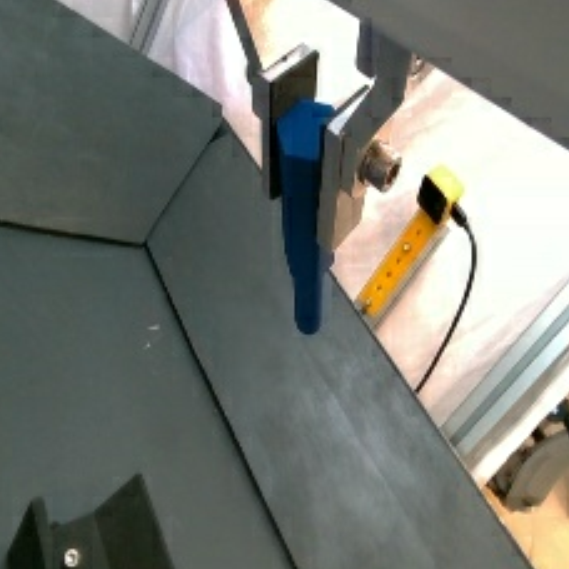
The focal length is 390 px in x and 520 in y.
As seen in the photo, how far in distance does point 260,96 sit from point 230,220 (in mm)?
463

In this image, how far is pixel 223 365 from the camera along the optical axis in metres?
0.49

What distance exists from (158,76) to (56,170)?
180mm

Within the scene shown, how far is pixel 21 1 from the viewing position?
0.42 meters

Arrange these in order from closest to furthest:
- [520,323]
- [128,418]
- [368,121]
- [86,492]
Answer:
1. [368,121]
2. [86,492]
3. [128,418]
4. [520,323]

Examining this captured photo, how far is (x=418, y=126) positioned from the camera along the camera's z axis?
1.915 ft

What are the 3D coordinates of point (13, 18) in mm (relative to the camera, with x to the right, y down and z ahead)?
(-293, -216, 417)

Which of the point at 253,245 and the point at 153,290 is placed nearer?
the point at 153,290

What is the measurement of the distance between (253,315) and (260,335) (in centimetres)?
2.5

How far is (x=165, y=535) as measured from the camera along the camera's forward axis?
0.34 metres

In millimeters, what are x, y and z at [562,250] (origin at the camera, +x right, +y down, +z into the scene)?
(345, -31, 480)

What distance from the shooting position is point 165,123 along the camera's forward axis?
1.881 feet

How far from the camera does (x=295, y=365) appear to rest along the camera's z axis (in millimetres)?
488

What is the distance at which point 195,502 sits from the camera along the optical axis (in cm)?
37.8

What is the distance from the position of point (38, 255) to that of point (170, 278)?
16.2 centimetres

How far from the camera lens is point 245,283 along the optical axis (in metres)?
0.54

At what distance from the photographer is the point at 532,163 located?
508mm

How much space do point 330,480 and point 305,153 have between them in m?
0.37

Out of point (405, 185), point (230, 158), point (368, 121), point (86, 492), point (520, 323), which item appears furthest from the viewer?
point (230, 158)

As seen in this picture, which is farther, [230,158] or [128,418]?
[230,158]

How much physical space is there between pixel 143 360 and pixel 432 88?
493 mm

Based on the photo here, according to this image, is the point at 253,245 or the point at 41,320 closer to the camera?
the point at 41,320

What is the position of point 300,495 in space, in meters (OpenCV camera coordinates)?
(0.018, 0.173, 0.427)
